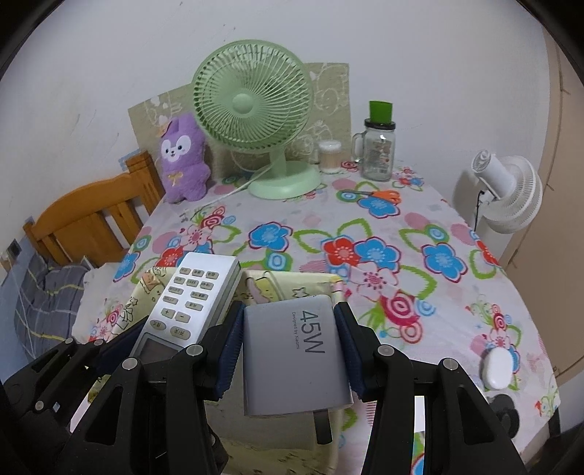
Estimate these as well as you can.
[request] Estimate the distance between the camera and the floral tablecloth located at [365, 227]. Not visible? Then just say "none".
[reply] 14 in
[request] Find a green desk fan and give the pixel. Not visible? Then just say "none".
[reply] [256, 110]
[request] Find the bin. Give the pixel, then the depth in inches. Not visible? Then just say "none".
[reply] [292, 283], 7 in
